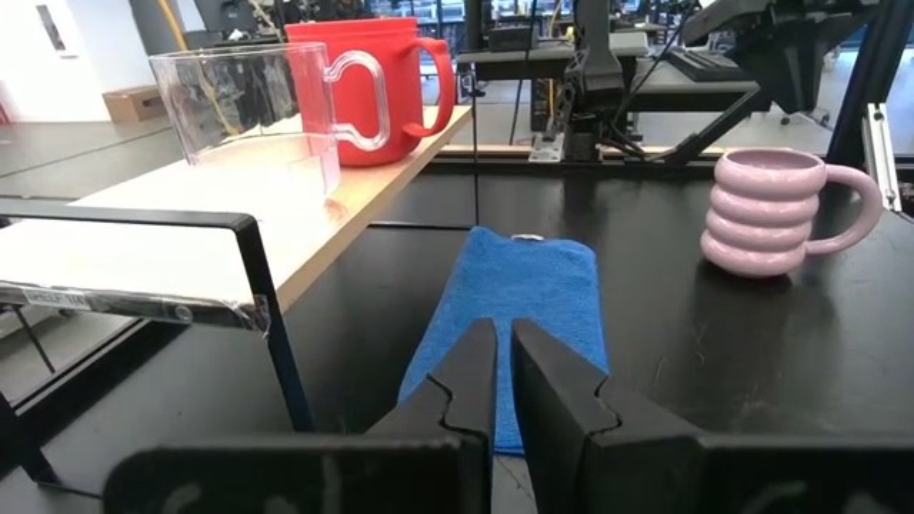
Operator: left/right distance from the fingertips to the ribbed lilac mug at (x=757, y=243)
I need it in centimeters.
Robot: It comes to 25.6 centimeters right.
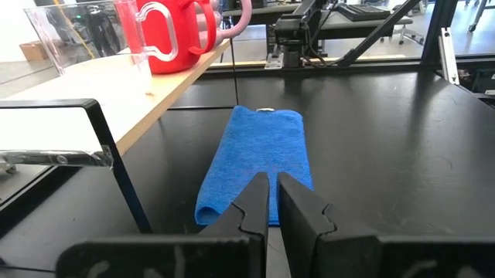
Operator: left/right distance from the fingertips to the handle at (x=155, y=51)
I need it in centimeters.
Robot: It comes to 9.0 centimeters left.
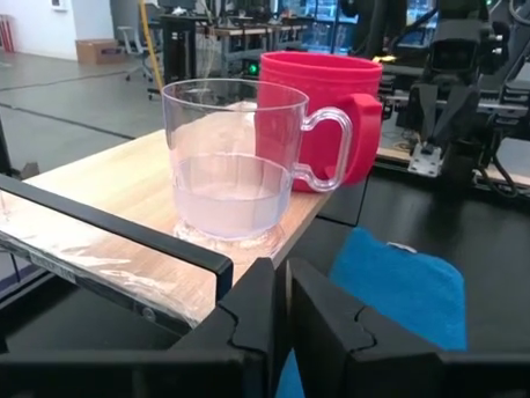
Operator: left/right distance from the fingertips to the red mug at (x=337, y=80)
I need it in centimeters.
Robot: It comes to 4.6 centimeters right.
